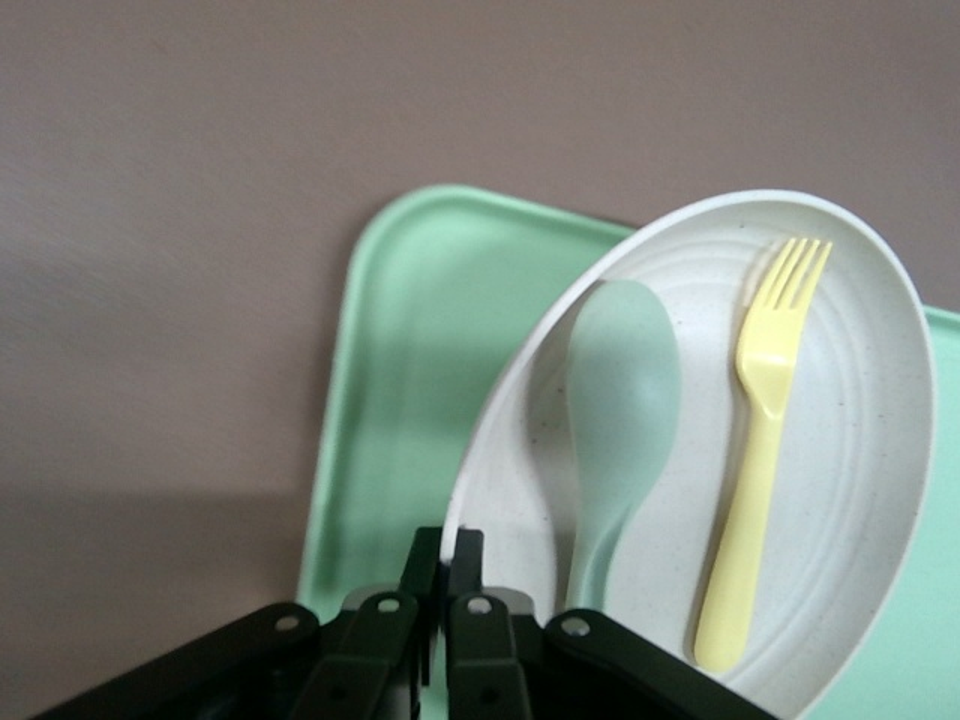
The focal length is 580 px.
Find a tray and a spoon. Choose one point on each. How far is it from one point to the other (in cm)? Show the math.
Tray: pixel (458, 269), depth: about 19.2 cm
Spoon: pixel (621, 353), depth: about 14.3 cm
Offset in the image plane: about 5.1 cm
Depth offset = 19.2 - 14.3 = 4.9 cm
Straight-line distance = sqrt(offset in the image plane^2 + depth offset^2) = sqrt(5.1^2 + 4.9^2) = 7.1 cm
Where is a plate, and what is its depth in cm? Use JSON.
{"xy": [858, 434], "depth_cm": 18.9}
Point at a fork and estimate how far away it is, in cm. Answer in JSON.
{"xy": [771, 330], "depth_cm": 17.1}
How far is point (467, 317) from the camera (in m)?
0.19
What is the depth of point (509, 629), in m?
0.11
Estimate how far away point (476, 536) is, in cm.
15.2
